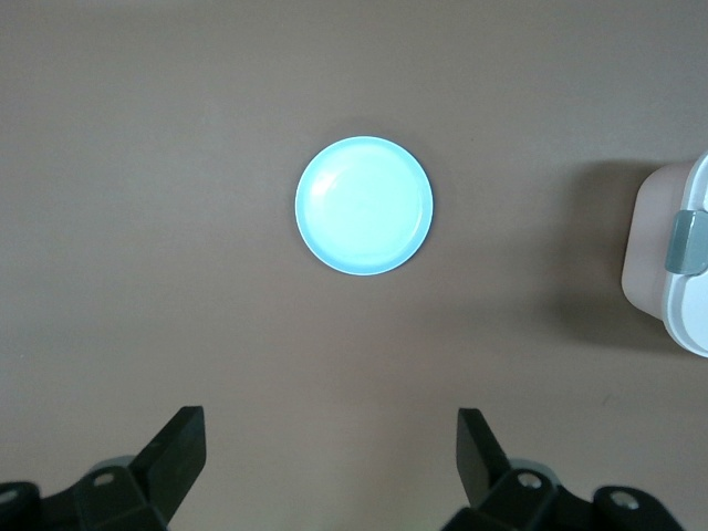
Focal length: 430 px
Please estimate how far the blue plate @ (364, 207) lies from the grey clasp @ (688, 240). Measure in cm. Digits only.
36.6
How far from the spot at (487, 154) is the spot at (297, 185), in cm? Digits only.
26.1
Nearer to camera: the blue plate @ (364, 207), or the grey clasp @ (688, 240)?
grey clasp
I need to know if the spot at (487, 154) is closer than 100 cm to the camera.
Yes
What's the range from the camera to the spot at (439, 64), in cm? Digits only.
56.0
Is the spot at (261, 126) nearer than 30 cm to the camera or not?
No
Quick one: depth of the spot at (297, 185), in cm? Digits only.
59.4
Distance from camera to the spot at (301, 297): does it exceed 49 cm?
Yes
